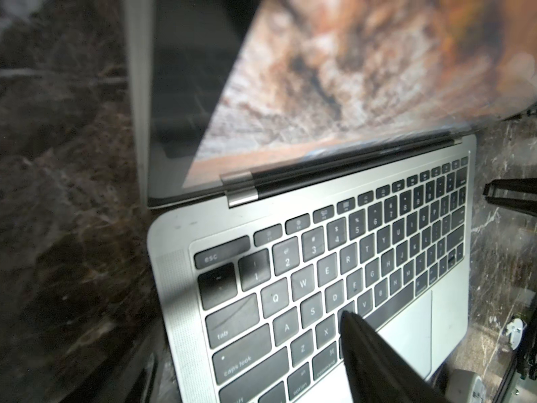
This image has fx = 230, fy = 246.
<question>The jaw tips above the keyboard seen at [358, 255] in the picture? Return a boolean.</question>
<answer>false</answer>
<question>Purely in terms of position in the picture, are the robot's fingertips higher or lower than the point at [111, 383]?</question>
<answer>higher</answer>
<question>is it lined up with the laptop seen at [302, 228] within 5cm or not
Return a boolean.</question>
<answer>true</answer>
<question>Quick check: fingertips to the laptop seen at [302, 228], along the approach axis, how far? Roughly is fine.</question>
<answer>approximately 4cm</answer>
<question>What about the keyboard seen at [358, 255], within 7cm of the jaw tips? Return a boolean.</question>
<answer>false</answer>
